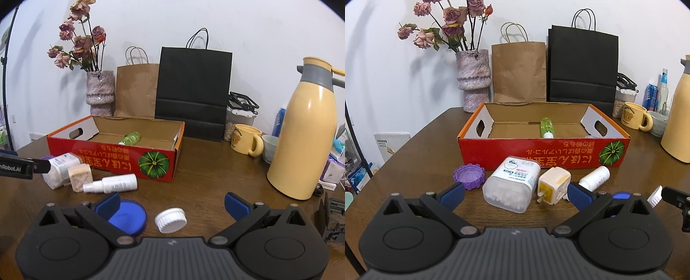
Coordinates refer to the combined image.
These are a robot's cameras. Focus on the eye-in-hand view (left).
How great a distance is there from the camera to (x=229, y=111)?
1.711 ft

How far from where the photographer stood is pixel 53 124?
0.86 m

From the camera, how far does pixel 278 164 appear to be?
30.6cm

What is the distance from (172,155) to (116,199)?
175mm

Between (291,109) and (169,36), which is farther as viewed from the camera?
(169,36)

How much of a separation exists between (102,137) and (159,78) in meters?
0.29

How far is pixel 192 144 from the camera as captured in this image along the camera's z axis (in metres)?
0.52

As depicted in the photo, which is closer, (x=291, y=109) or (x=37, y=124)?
(x=291, y=109)

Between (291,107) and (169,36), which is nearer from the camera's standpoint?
(291,107)

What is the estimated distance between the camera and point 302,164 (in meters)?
0.25

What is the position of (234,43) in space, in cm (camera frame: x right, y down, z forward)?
(24.9, -46.1, 50.1)

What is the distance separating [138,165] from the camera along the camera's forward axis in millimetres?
306

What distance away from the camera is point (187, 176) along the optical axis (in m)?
0.34

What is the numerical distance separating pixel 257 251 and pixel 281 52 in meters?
0.77

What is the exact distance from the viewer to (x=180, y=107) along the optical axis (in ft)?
1.82

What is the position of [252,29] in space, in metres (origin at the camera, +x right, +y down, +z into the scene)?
(0.329, -0.530, 0.451)

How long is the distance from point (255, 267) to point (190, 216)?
210mm
